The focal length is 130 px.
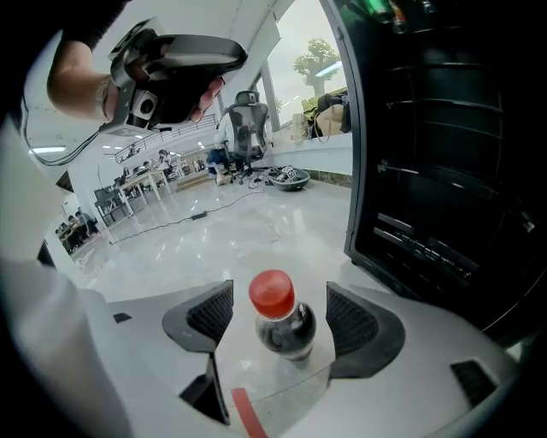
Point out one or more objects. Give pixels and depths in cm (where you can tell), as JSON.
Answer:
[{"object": "small clear plastic soda bottle", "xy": [285, 328]}, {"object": "grey office chair", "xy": [244, 129], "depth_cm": 137.8}, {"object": "tall black fridge", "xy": [445, 171]}]

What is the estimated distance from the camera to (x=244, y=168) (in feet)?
6.68

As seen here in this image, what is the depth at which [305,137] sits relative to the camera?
114.1cm

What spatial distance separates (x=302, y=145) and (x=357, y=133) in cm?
117.4

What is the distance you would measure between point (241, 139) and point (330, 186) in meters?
1.22

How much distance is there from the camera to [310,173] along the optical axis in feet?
4.25

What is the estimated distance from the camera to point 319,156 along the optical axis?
3.513ft

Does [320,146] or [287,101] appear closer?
[320,146]

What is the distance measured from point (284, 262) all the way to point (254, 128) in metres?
1.63

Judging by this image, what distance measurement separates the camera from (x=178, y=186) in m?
2.94

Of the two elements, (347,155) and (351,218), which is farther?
(347,155)

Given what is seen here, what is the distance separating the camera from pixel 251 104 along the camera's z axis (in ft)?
3.95

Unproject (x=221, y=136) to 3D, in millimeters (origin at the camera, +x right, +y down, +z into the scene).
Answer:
(-761, -1177, 1596)

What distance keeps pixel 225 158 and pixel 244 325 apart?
90.23 inches

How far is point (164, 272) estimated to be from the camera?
425 mm

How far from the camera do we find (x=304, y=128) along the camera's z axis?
109.6 centimetres

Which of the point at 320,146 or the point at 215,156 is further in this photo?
the point at 215,156

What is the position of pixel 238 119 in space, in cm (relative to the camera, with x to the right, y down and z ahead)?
(-43.5, -117.1, 127.6)
